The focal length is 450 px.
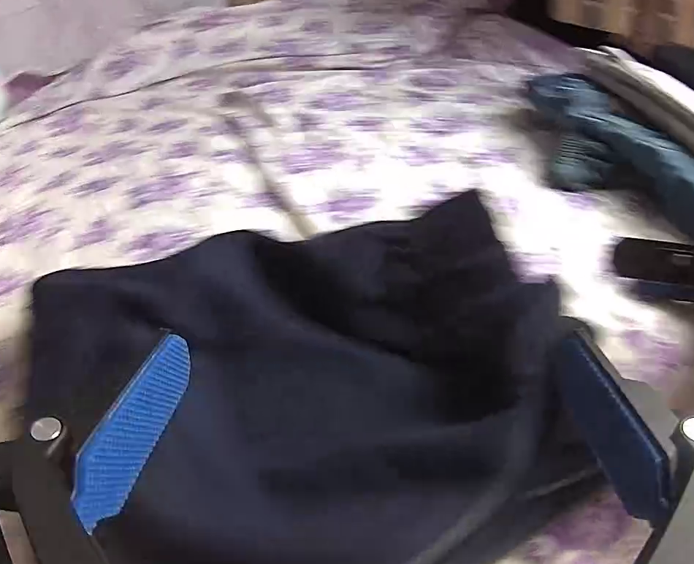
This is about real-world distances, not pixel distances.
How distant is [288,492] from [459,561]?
6.6cm

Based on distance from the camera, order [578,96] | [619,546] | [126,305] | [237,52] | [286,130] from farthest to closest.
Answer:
[237,52]
[286,130]
[578,96]
[126,305]
[619,546]

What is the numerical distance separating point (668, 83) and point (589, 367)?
16.51 inches

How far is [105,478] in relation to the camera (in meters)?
0.070

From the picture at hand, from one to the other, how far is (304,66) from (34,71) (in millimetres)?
510

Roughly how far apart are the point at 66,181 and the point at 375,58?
46.3cm

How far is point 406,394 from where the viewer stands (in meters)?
0.178

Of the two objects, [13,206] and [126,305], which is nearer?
[126,305]

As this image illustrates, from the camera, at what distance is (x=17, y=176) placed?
42.8 centimetres

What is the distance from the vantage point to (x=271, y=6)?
2.073ft

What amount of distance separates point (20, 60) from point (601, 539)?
94.5cm

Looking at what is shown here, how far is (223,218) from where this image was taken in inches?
13.19

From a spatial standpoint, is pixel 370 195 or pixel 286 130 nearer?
pixel 370 195

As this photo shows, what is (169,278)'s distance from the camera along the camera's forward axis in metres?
0.209

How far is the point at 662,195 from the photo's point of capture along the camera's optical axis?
0.967 feet

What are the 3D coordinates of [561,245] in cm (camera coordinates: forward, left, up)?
(28.4, -14.8, 2.2)

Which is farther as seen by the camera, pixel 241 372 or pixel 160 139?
pixel 160 139

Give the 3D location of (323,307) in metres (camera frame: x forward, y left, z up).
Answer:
(0.209, 0.011, -0.012)

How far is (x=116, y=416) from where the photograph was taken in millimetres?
77

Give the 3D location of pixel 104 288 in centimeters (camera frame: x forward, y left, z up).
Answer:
(20.1, 12.0, -0.7)

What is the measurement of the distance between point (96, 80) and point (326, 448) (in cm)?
67.4

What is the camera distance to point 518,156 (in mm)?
386

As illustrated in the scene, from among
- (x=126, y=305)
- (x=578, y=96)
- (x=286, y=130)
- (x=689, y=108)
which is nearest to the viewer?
(x=126, y=305)
